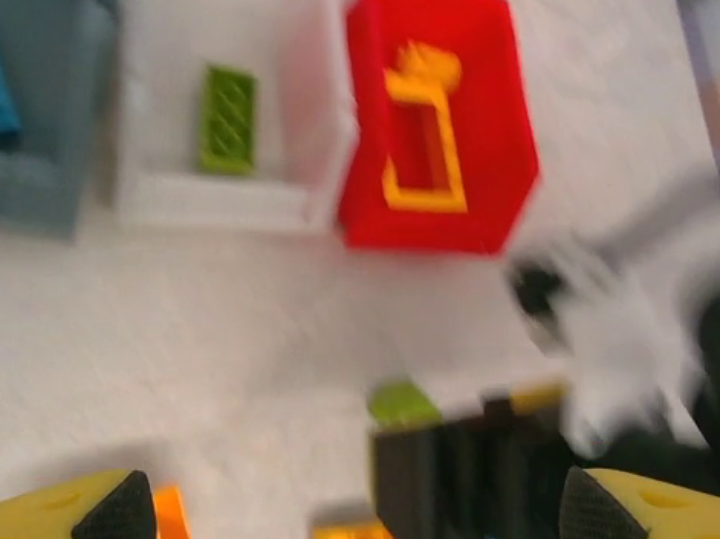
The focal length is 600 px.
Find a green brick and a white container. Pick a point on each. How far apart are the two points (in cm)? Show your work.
Green brick: at (228, 118), depth: about 36.4 cm
White container: at (165, 199), depth: about 31.1 cm
Gap across the image: about 6.0 cm
Depth gap = 36.4 - 31.1 = 5.3 cm
Total distance = sqrt(gap across the image^2 + depth gap^2) = sqrt(6.0^2 + 5.3^2) = 8.0 cm
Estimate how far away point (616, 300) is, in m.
0.222
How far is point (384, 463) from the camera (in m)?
0.247
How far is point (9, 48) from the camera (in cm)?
33.1
